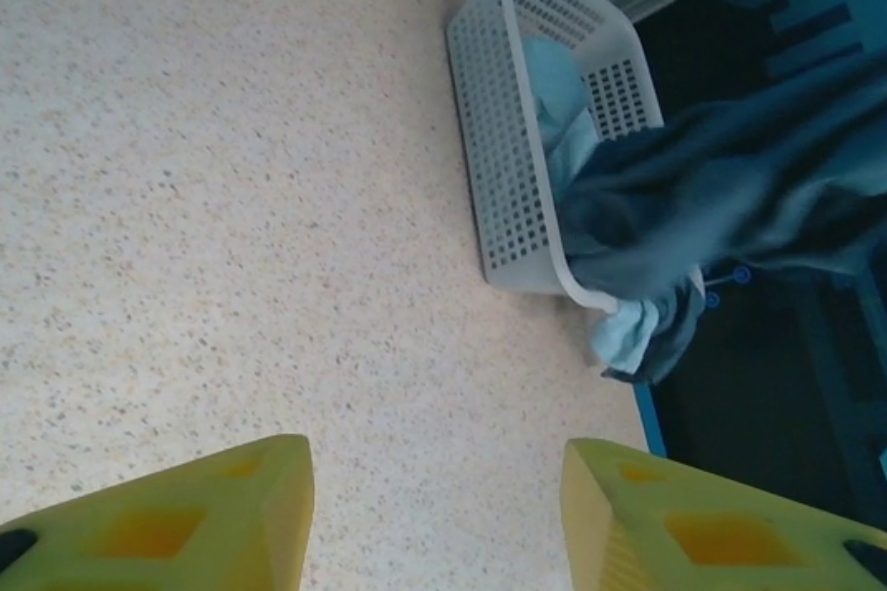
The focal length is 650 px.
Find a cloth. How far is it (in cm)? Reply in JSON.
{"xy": [786, 176], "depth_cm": 42.9}
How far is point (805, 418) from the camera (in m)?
0.634
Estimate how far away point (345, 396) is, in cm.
43.6
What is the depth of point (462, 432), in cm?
50.2
